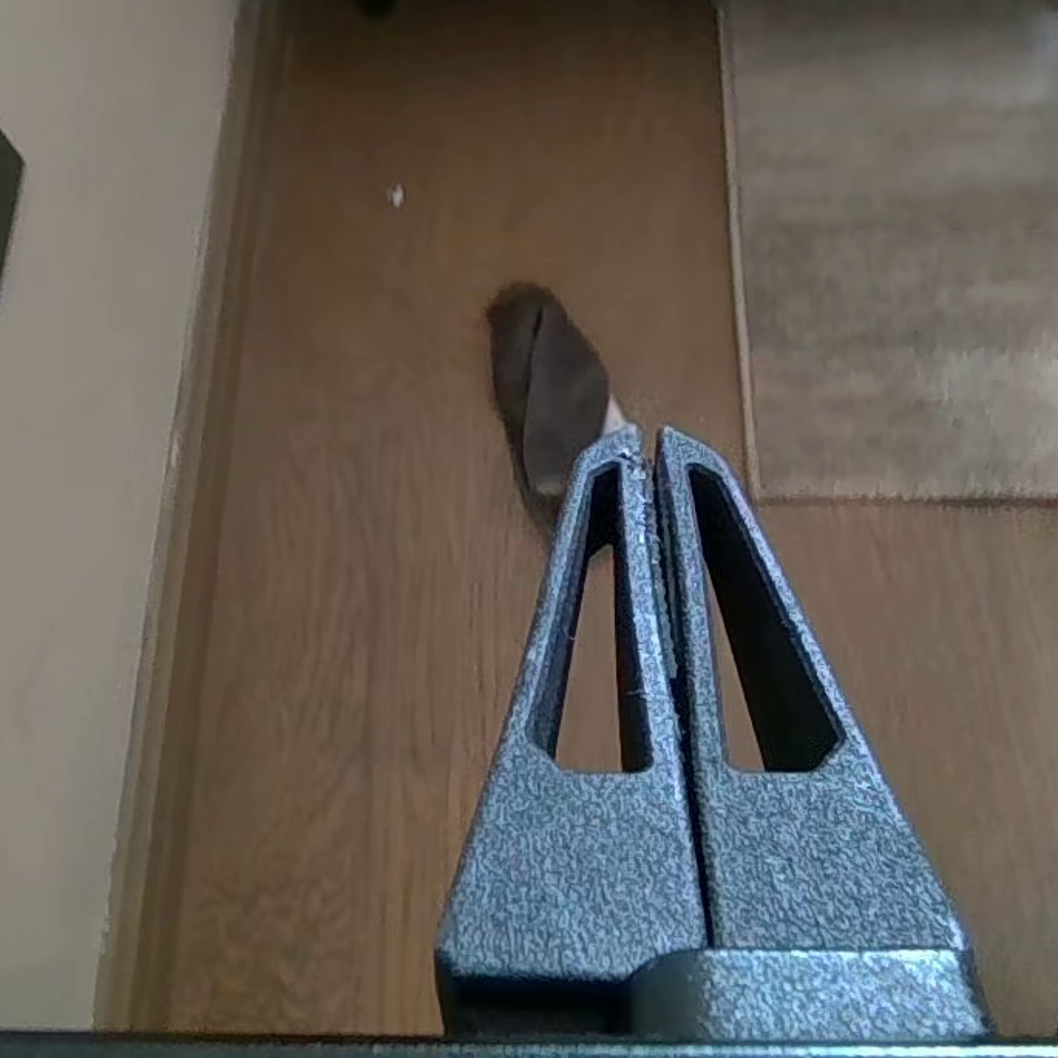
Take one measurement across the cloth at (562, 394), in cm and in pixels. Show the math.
True size ≈ 9.0 cm
Edges: (497, 415), (609, 381)
Apparent size = √((609 - 497)² + (415 - 381)²) = 117 px
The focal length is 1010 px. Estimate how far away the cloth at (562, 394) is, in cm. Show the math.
Distance = focal length · true size / apparent size = 1010 · 9.0 / 117 = 77.7 cm
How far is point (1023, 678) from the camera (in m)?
0.726
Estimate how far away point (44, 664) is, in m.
0.522
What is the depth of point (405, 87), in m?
0.892
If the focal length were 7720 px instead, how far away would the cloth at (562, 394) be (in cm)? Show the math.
Distance = focal length · true size / apparent size = 7720 · 9.0 / 117 = 593.8 cm
